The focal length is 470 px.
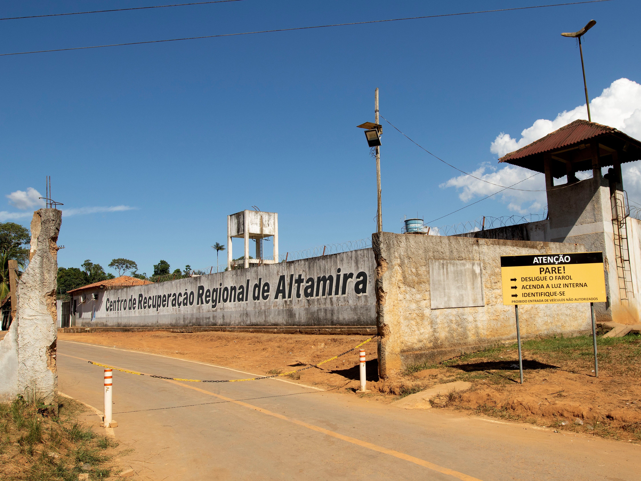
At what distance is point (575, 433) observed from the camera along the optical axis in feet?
22.4

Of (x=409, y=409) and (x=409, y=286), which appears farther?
(x=409, y=286)

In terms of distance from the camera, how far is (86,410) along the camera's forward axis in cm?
873

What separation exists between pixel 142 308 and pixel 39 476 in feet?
103

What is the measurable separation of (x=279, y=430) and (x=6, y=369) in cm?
467

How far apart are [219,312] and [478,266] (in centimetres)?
1712

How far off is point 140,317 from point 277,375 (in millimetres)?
24428

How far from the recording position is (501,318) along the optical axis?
532 inches

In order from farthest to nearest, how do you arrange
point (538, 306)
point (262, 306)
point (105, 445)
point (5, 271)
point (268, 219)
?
point (5, 271)
point (268, 219)
point (262, 306)
point (538, 306)
point (105, 445)

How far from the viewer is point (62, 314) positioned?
159 feet

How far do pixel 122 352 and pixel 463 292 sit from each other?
15425 millimetres

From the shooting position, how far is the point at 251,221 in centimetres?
3369

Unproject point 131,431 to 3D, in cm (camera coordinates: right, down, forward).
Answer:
(-300, 303, 743)

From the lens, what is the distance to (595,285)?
991 centimetres

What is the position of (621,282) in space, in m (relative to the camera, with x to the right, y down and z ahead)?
(10.98, 1.53, 17.31)

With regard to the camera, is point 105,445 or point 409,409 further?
point 409,409

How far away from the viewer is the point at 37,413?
286 inches

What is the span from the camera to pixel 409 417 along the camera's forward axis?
8175 mm

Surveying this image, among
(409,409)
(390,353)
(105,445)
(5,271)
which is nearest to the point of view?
(105,445)

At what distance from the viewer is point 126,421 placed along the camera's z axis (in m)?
8.08

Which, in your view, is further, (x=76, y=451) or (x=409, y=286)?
(x=409, y=286)

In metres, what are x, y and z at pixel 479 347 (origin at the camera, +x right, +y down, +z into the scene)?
(4.31, 2.92, 12.83)

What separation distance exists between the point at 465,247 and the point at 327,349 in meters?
6.51
